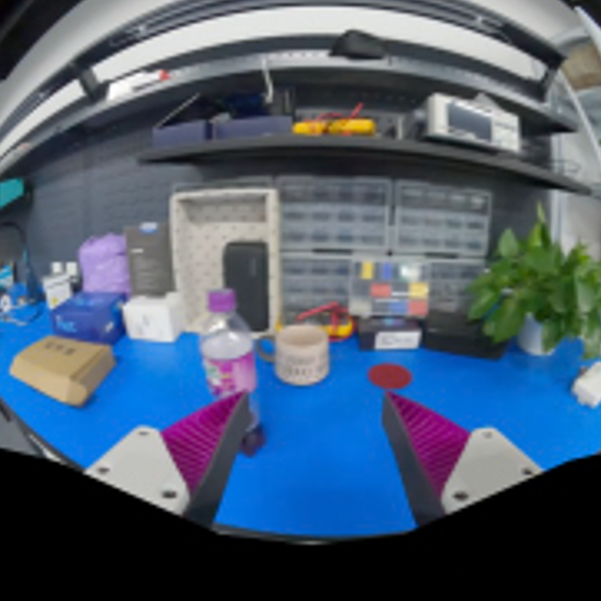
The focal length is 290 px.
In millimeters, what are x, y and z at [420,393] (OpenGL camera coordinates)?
(218, -175, -485)

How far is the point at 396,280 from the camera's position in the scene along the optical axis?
2.175 feet

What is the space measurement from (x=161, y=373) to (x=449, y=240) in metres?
0.747

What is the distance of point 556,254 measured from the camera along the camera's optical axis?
1.553ft

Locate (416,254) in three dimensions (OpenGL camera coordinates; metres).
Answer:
(0.292, 0.115, -0.685)

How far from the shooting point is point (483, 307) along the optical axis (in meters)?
0.543

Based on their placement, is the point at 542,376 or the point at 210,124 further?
the point at 210,124

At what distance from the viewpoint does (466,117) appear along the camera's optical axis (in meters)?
0.392

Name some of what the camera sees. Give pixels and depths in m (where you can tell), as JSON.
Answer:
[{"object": "clear bottle", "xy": [230, 360]}, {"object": "tan cup", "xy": [300, 353], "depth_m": 0.491}, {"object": "blue table", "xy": [307, 443], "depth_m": 0.393}, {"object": "green plant", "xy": [546, 283], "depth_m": 0.451}]

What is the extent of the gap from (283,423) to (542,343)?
51.7 centimetres

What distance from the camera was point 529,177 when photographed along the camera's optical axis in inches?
19.66

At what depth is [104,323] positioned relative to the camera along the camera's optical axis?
1.964 ft

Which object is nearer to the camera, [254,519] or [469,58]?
[254,519]

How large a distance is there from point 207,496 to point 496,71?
3.548 ft

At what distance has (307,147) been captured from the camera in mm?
533

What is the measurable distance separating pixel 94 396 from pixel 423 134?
33.37 inches

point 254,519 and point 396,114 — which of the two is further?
point 396,114

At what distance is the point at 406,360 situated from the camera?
23.28 inches
